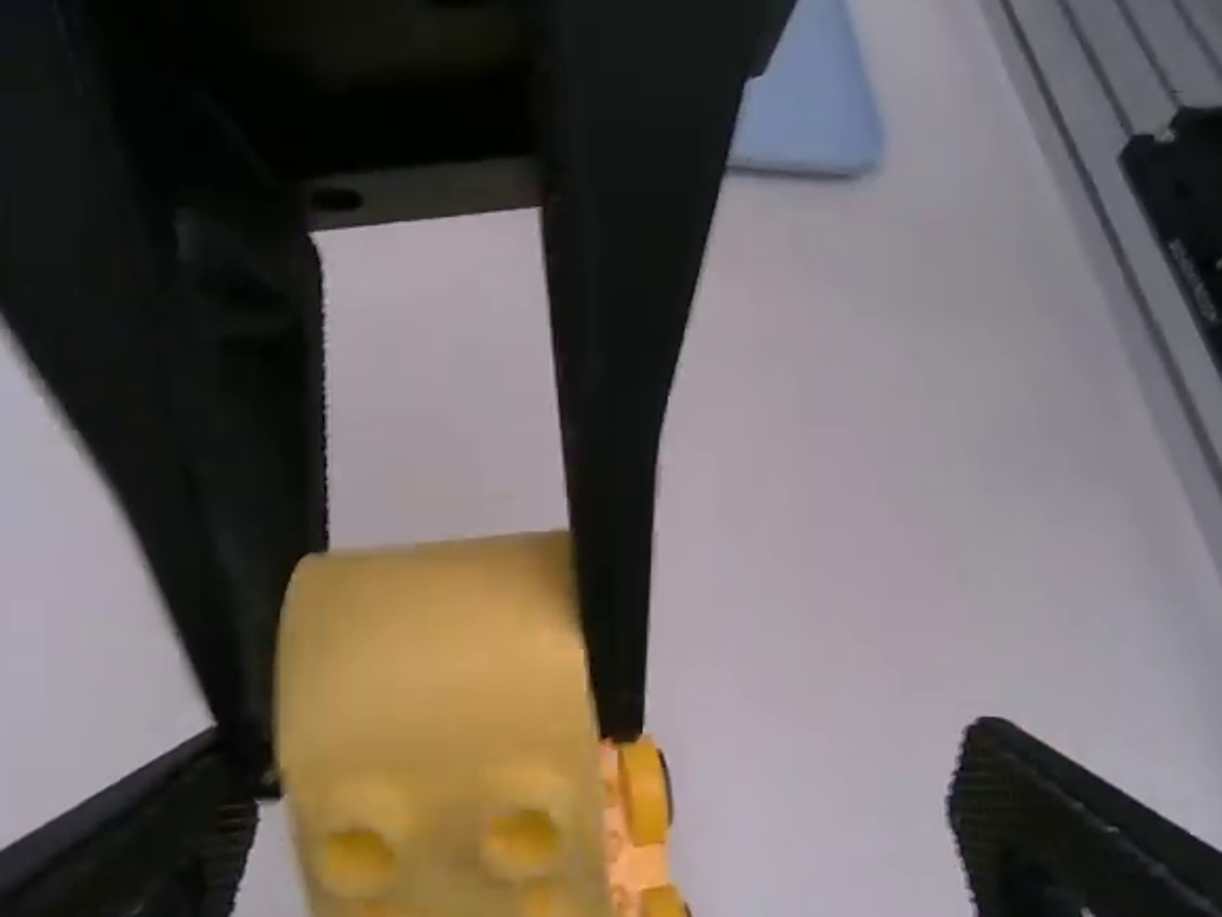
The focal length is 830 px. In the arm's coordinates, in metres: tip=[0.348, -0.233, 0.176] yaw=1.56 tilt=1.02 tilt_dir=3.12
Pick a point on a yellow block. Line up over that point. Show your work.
Yellow block: pixel (437, 698)
Going straight down, the gripper lands at: (605, 770)
Gap right in the picture ≈ -0.017 m
Gap up in the picture ≈ 0.003 m
Picture right, in the arm's axes = (cos(yaw), sin(yaw)) = (cos(1.56), sin(1.56)) = (0.011, 1.000)
Picture up, in the arm's axes = (-sin(yaw), cos(yaw)) = (-1.000, 0.011)
Move = gap right · picture right + gap up · picture up = -0.017 · (0.011, 1.000) + 0.003 · (-1.000, 0.011) = (-0.003, -0.017) m
New position = tip + move = (0.348, -0.233) + (-0.003, -0.017) = (0.345, -0.250) m
Distance to move = √((-0.003)² + (-0.017)²) = 0.017 m
Already lined up (within 0.02 m)? 0.017 < 0.02, so yes
